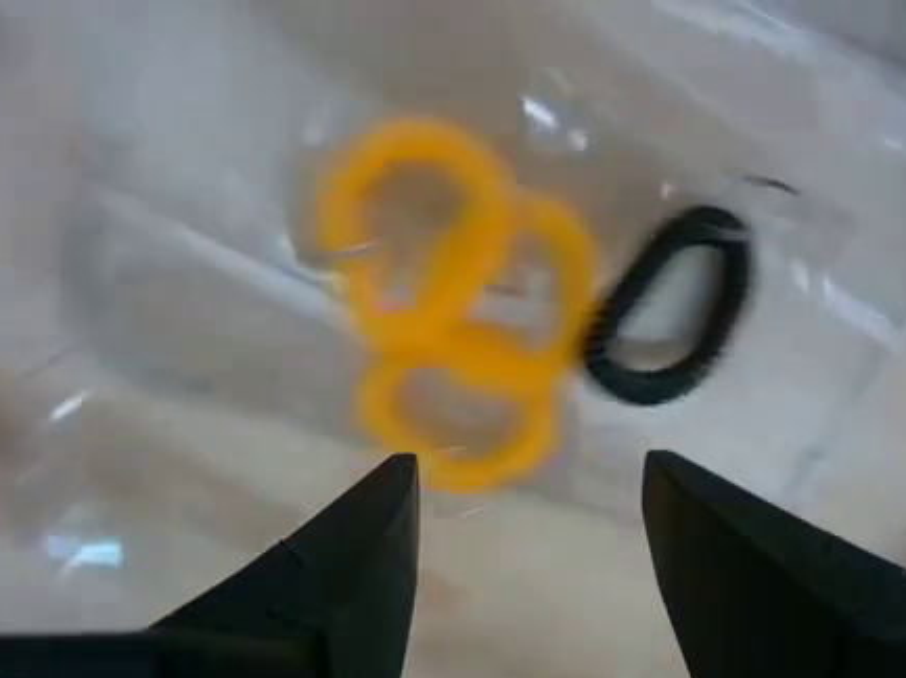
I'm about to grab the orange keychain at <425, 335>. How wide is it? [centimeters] 6.9 centimeters
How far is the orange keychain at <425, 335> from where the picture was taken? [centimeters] 19.8 centimeters
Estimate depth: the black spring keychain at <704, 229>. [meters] 0.189 meters
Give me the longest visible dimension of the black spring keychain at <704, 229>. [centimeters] 6.1 centimeters
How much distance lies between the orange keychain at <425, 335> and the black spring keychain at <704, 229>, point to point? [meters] 0.084 meters
